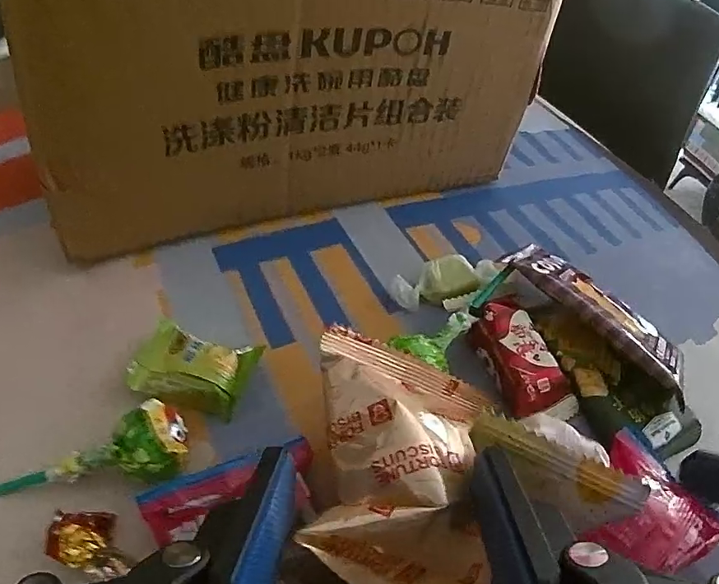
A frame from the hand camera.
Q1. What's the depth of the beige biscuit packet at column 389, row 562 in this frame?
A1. 108 mm

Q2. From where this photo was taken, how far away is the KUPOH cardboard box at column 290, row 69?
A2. 179 mm

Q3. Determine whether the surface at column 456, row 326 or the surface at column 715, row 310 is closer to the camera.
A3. the surface at column 456, row 326

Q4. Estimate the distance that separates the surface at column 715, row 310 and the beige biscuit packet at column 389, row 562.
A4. 239 mm

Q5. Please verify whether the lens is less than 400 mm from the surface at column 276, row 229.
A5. yes

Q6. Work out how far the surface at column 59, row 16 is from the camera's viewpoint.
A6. 124 mm

